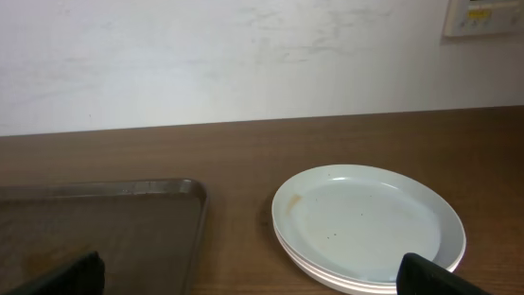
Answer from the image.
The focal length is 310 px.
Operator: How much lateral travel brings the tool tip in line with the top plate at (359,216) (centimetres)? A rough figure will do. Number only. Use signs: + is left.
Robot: -12
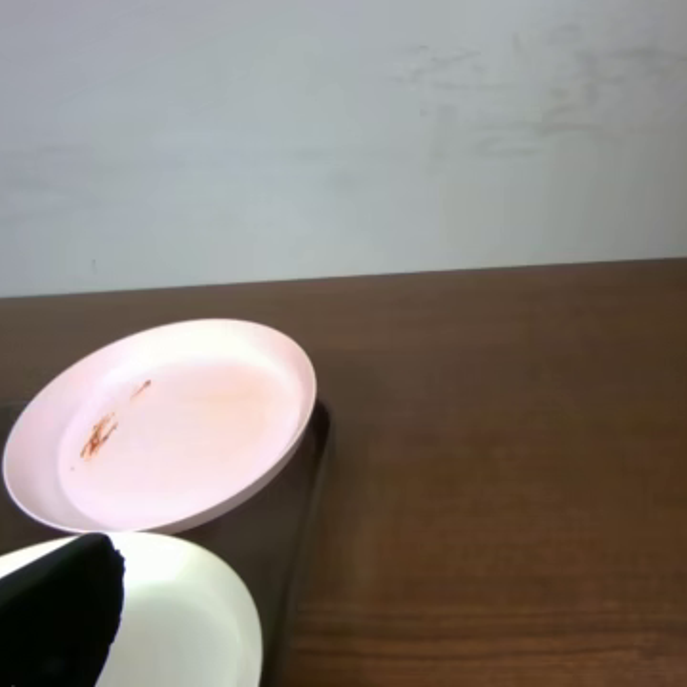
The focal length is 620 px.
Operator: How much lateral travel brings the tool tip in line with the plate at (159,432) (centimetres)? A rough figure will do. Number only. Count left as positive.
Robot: +17
